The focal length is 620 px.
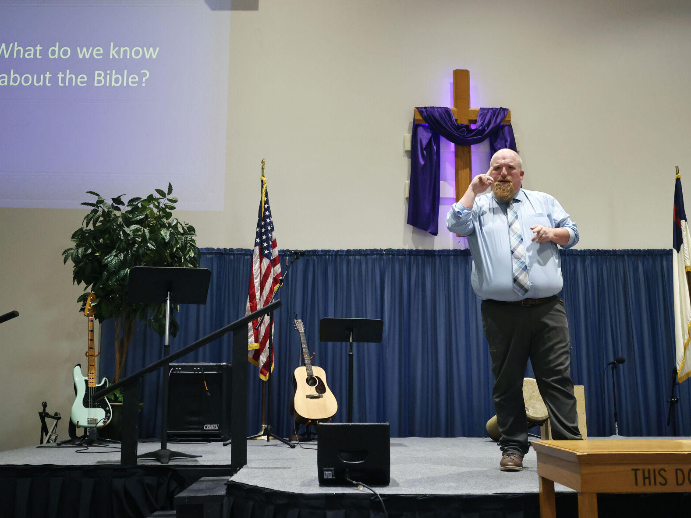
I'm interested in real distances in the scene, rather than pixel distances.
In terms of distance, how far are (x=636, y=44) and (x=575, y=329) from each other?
3.15 m

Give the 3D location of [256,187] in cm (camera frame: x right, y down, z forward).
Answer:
(-91, -73, 632)

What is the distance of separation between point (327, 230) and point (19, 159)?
3137 millimetres

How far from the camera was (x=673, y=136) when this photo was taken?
6.40 meters

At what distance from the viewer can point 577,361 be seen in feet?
19.3

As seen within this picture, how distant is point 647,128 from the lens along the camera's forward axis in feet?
21.0

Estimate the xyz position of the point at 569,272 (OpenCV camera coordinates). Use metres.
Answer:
(2.23, 0.13, 6.11)

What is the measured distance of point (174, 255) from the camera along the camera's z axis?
5.42 m

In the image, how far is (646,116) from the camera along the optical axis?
643 cm

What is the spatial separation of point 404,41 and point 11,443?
559 cm

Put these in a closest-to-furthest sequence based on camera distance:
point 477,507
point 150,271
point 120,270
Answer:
point 477,507 → point 150,271 → point 120,270

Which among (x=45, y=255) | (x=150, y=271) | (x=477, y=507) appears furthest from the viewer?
(x=45, y=255)

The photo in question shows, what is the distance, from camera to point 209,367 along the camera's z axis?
505 cm

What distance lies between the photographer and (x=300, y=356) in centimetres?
582

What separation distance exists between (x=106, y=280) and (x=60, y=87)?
2436 millimetres

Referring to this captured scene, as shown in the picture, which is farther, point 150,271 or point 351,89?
point 351,89

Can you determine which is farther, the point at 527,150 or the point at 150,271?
the point at 527,150

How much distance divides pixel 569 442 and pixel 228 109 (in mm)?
5179

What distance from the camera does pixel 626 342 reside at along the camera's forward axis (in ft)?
19.4

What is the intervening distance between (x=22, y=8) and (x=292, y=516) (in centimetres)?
616

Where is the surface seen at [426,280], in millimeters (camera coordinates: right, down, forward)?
(800, 216, 6075)

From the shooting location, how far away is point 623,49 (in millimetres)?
6522

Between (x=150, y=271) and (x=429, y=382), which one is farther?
(x=429, y=382)
